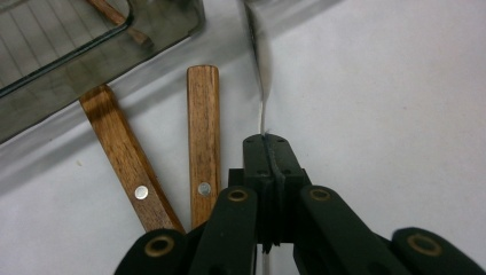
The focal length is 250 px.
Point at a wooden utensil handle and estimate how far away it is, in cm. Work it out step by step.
Location: (203, 81)
Endpoints: (189, 146), (219, 146)
Apparent size = 219 - 189 = 30 px
Real size ≈ 1.4 cm
Distance = focal length · real size / apparent size = 250 · 1.4 / 30 = 11.7 cm
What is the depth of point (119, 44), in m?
0.112
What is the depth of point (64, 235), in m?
0.120
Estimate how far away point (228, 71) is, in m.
0.138
